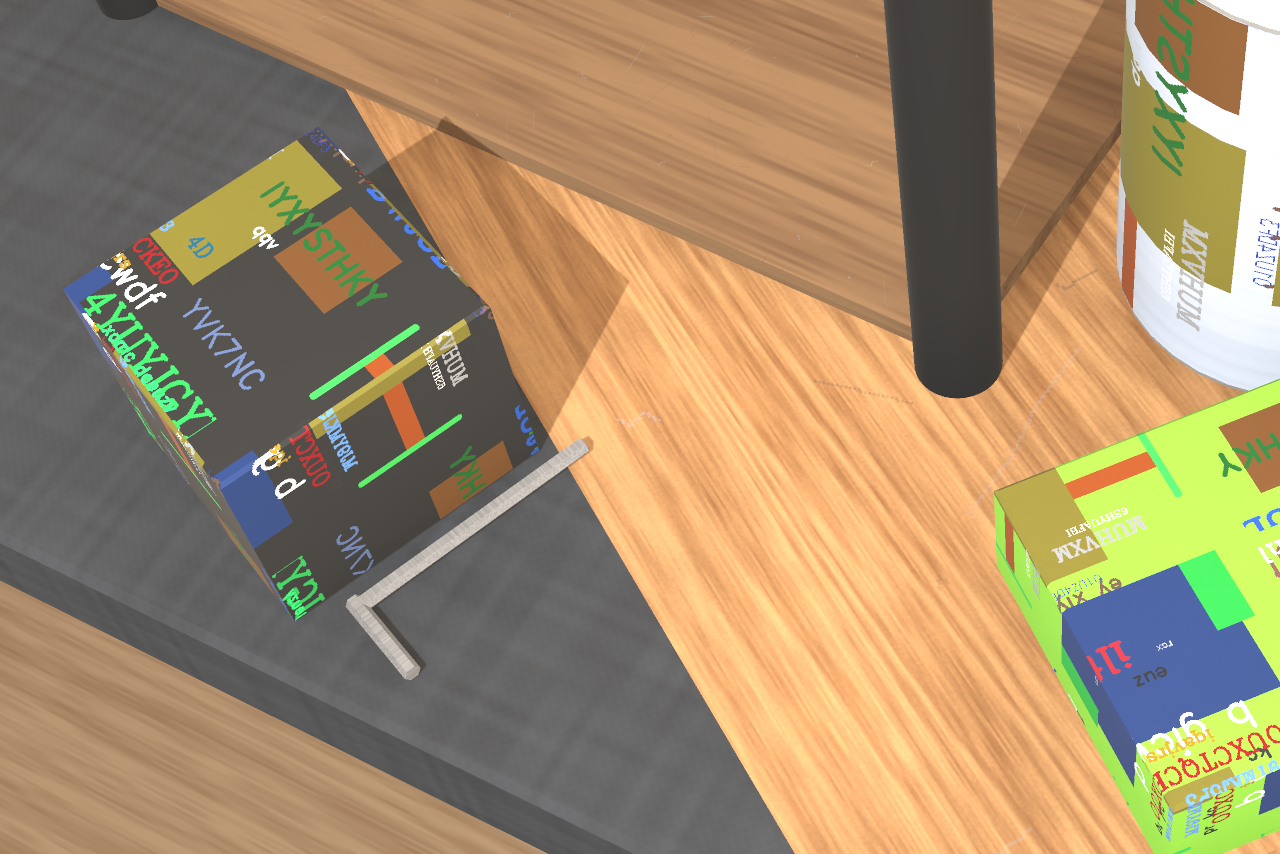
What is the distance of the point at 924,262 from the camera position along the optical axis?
42.5 cm

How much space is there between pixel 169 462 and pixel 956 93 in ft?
0.641

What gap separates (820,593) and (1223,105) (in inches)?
4.82

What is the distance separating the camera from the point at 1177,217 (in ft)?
1.369

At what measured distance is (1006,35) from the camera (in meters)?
0.506

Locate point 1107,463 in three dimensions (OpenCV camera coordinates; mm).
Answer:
(86, 7, 411)

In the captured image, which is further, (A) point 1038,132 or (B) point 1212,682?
(A) point 1038,132

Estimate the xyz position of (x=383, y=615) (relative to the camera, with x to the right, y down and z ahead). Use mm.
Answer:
(-52, 38, 451)

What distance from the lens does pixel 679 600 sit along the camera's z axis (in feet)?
1.450

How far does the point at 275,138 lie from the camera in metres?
0.531

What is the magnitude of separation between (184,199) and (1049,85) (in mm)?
202

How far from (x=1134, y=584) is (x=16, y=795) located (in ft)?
4.170

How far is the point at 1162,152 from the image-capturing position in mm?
408

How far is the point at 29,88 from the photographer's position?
1.815ft

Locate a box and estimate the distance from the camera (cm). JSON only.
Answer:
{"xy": [309, 368], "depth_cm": 42.4}

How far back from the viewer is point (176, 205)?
523 mm

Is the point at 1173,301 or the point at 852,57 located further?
the point at 852,57

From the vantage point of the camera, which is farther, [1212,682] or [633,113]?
[633,113]
